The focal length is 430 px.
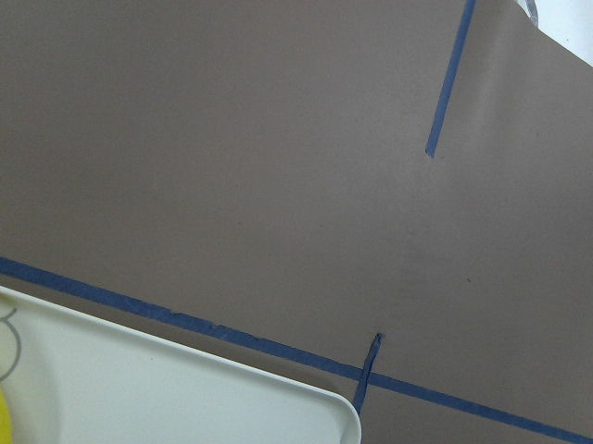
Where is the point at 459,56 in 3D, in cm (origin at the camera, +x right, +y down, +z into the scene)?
(15.9, -16.5, 42.2)

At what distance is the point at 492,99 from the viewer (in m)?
0.43

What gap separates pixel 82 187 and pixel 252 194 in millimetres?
119

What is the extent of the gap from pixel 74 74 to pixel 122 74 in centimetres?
3.2

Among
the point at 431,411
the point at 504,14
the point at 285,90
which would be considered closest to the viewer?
the point at 285,90

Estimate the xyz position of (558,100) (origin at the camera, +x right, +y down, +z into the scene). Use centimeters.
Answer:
(28.4, -13.5, 46.6)

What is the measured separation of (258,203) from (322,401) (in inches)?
6.48

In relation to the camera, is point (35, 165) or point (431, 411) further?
point (431, 411)

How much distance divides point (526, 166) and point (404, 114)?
0.15 meters

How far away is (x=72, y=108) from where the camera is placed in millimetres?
297

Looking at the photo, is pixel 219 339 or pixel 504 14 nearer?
pixel 219 339

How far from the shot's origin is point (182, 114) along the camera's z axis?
1.061ft

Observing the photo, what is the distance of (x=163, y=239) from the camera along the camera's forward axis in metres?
0.31

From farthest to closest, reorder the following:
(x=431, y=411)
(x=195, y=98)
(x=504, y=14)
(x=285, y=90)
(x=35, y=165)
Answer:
(x=504, y=14) > (x=431, y=411) > (x=285, y=90) > (x=195, y=98) > (x=35, y=165)

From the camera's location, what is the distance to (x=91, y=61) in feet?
1.00

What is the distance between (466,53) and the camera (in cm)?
42.6

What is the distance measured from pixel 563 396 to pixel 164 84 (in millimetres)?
475

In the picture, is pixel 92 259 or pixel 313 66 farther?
pixel 313 66

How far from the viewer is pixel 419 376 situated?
37.6 centimetres

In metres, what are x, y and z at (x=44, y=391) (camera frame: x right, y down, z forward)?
(-0.162, 0.108, 0.276)

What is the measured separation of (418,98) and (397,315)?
0.20 meters

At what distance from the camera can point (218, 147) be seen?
1.084 ft

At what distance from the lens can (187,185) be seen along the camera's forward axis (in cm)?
32.0
